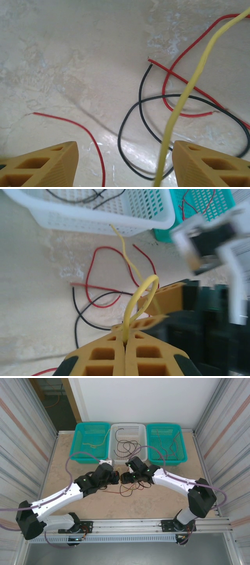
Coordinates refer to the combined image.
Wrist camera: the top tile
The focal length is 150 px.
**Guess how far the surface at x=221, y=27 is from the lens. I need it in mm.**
169 millimeters

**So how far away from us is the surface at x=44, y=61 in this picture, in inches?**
10.8 inches

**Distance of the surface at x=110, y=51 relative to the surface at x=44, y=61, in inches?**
5.2 inches

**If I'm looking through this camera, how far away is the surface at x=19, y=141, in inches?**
11.6 inches

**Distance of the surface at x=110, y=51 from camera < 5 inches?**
No

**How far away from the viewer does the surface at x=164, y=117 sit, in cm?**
19.1 centimeters

